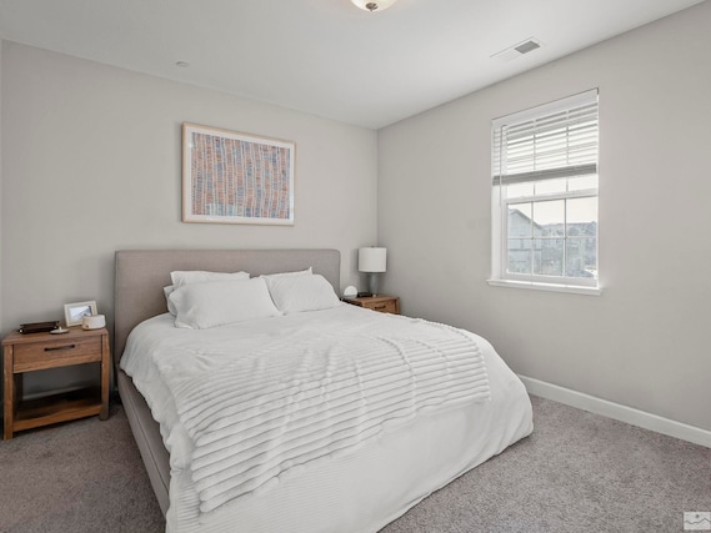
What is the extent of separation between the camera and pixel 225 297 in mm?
2840

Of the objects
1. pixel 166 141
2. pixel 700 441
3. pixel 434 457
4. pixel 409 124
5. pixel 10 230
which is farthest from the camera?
pixel 409 124

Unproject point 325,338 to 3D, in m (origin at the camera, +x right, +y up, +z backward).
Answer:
(-0.17, -0.41, -2.19)

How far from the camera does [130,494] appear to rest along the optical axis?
5.97 ft

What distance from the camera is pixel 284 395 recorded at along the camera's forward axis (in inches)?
58.5

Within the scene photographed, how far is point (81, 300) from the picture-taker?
2.94 metres

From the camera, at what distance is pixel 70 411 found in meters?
2.54

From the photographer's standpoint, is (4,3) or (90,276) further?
(90,276)

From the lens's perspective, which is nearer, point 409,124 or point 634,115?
point 634,115

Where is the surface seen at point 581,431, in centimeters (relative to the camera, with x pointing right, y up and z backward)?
(146, -106, -245)

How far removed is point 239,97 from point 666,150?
338cm

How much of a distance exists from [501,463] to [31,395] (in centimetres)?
321

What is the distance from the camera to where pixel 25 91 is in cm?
271

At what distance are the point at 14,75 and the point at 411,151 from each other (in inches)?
130

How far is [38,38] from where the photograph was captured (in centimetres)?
263

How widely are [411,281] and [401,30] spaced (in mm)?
2403

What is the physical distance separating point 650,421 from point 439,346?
1620 mm

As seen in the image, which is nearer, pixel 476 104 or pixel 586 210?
pixel 586 210

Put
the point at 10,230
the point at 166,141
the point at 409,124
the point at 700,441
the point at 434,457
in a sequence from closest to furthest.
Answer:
the point at 434,457 → the point at 700,441 → the point at 10,230 → the point at 166,141 → the point at 409,124

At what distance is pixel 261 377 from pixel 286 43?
2.29 metres

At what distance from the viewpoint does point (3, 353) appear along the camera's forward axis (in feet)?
7.87

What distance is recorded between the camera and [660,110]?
2.38m

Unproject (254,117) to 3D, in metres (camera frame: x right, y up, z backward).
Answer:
(-0.97, 1.42, -3.67)
